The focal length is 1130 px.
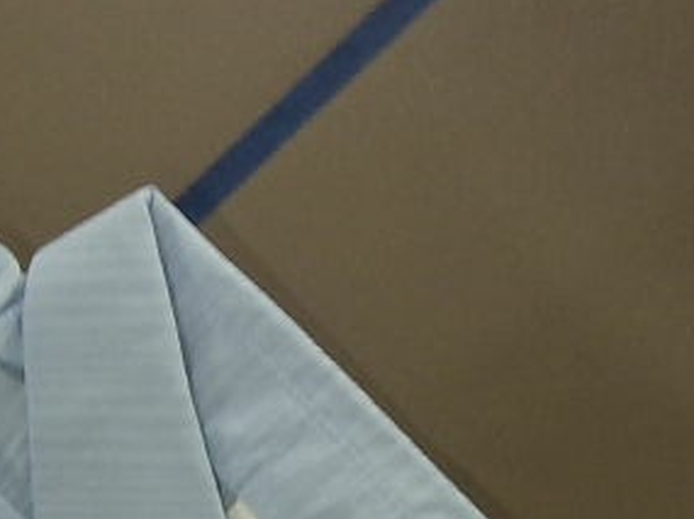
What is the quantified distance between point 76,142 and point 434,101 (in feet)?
0.317

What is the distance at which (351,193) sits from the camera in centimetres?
28.2

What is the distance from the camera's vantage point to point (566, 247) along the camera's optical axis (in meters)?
0.267

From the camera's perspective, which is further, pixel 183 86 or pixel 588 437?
pixel 183 86

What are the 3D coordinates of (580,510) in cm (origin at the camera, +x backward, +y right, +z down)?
(-25.5, 5.3, 5.7)

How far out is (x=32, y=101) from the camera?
31.0 centimetres

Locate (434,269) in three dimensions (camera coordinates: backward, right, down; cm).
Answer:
(-27.3, 2.1, 0.3)

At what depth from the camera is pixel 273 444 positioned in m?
0.274

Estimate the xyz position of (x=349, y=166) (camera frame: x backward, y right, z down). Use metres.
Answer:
(-0.284, 0.000, -0.023)

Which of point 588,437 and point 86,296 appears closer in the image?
point 588,437

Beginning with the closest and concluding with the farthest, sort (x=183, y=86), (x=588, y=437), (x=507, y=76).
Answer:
(x=588, y=437) < (x=507, y=76) < (x=183, y=86)

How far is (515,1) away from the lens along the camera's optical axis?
0.923ft

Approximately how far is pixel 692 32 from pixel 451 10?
0.057 m

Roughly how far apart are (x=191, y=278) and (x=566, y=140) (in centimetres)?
9.7

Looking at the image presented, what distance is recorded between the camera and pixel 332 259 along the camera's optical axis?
28.0 cm

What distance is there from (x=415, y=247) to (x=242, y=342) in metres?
0.049

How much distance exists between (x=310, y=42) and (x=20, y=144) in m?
0.085

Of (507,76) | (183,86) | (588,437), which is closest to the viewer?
(588,437)

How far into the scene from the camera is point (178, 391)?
0.280 meters

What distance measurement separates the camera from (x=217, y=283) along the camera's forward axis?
28.4 cm

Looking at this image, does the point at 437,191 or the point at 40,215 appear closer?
the point at 437,191

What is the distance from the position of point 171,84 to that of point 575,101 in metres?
0.103

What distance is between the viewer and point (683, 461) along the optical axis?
251 mm
